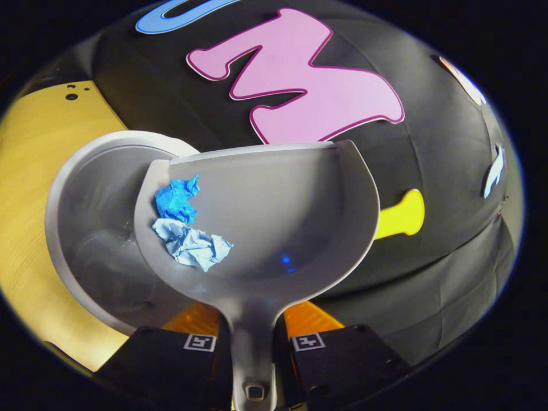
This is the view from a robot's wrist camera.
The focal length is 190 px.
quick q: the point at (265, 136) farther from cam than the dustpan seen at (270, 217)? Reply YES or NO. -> YES.
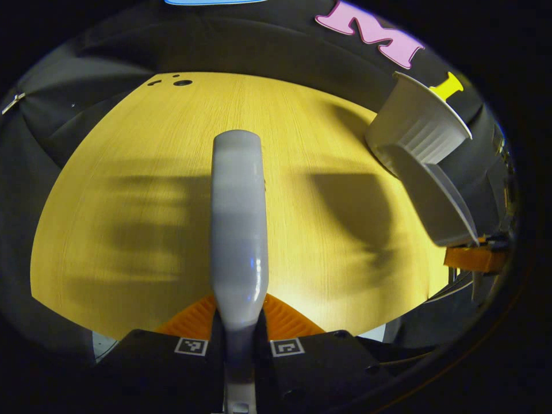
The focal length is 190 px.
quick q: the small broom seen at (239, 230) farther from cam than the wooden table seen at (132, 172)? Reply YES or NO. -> NO.
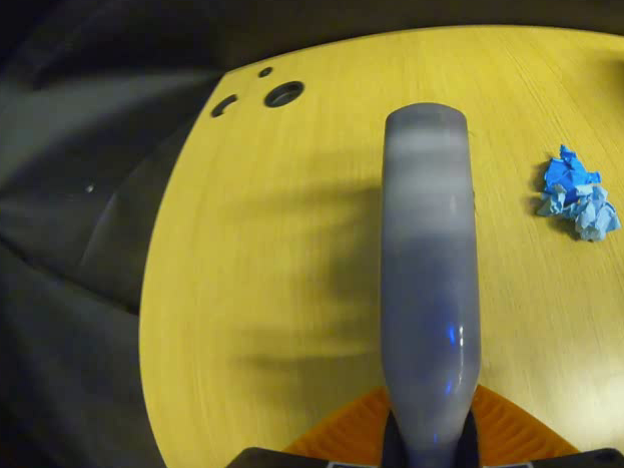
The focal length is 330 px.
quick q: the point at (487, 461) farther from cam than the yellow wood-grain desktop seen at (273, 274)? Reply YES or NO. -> NO.
